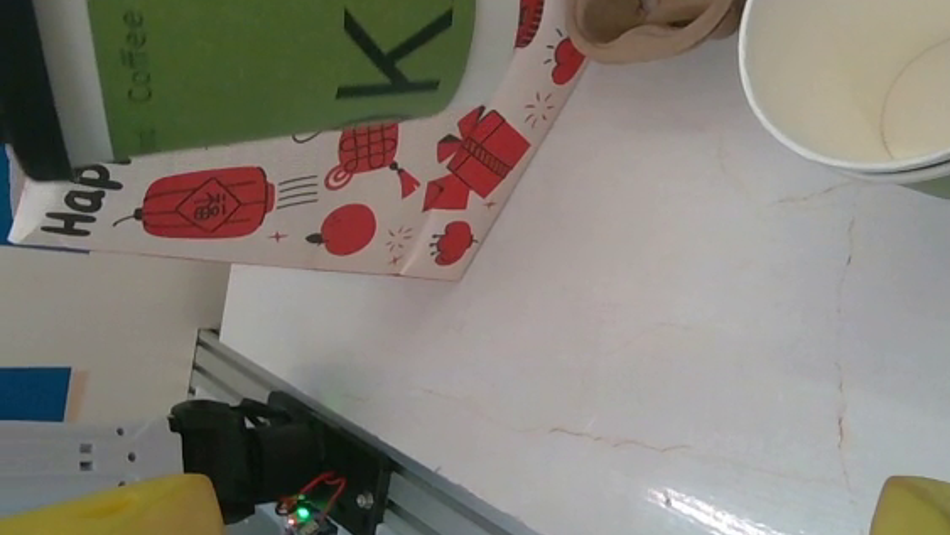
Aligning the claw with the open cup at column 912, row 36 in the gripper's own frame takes 141 millimetres to the right and 40 millimetres up.
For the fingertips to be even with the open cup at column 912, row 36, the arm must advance 199 millimetres.
